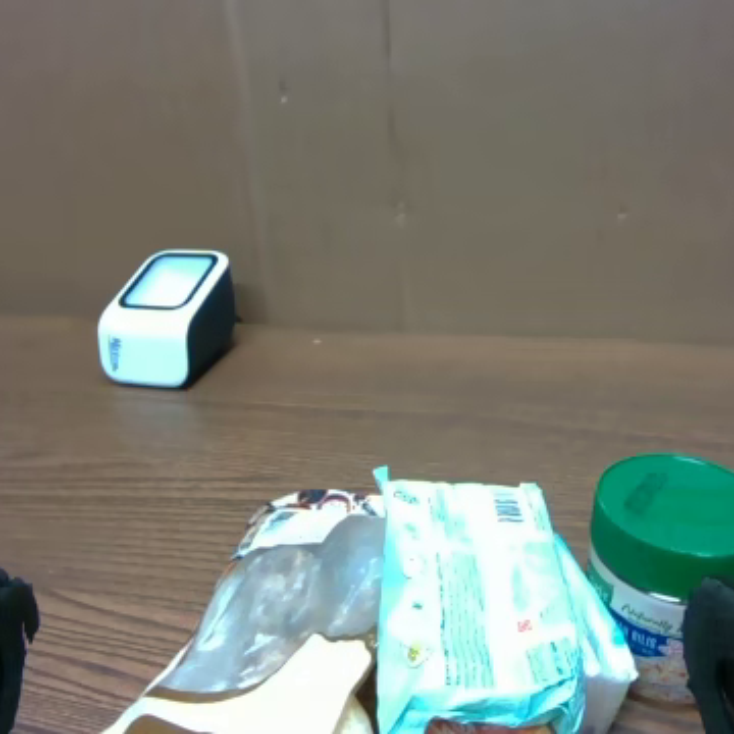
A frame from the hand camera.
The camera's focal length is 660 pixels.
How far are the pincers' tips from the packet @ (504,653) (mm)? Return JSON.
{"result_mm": 160}
